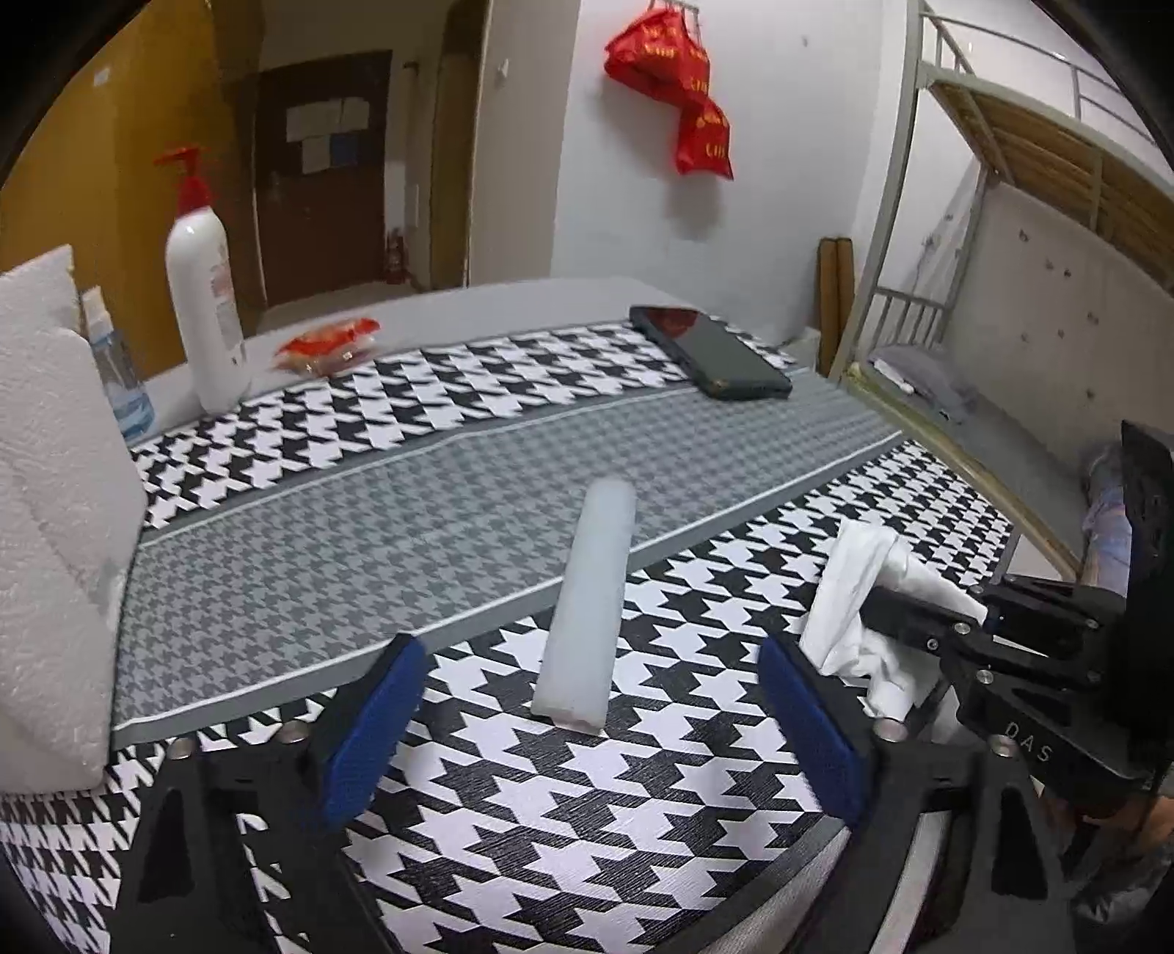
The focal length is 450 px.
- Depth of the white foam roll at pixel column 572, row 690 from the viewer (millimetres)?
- Around 126 millimetres.
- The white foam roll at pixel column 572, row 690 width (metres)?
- Looks like 0.022 metres.
